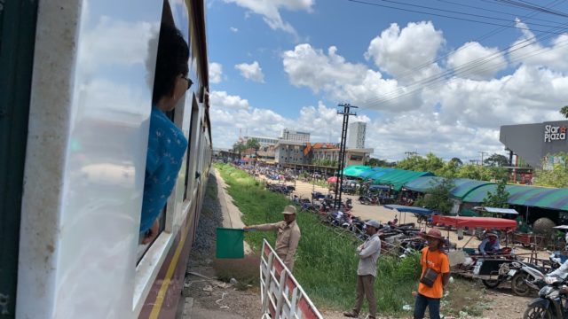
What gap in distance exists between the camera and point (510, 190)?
21.5 meters

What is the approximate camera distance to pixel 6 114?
585mm

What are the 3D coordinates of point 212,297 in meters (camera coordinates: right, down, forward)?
(-1.14, 2.21, 6.73)

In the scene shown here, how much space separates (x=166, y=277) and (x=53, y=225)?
6.25 feet

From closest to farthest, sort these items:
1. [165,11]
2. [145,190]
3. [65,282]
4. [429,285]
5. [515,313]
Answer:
1. [65,282]
2. [145,190]
3. [165,11]
4. [429,285]
5. [515,313]

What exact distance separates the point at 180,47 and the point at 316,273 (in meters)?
8.26

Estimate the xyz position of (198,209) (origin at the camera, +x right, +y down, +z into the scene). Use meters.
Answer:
(-1.74, 1.02, 8.54)

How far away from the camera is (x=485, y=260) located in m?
9.85

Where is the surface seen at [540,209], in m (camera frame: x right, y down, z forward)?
(12.66, 2.48, 20.81)

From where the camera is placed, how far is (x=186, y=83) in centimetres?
145

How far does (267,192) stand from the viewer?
97.7 ft

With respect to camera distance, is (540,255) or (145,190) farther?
(540,255)

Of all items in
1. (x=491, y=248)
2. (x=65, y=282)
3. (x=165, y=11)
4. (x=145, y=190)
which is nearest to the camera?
(x=65, y=282)

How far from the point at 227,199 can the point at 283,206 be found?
18.6ft

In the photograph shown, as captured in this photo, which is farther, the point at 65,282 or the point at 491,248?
the point at 491,248

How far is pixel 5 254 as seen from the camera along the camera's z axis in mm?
604

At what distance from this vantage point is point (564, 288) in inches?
256

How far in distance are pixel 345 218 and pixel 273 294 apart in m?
12.9

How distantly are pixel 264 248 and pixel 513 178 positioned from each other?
44489 mm

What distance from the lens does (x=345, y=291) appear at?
830cm

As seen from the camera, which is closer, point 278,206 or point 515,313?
point 515,313

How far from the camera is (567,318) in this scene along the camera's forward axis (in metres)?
6.71

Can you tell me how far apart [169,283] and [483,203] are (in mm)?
21417
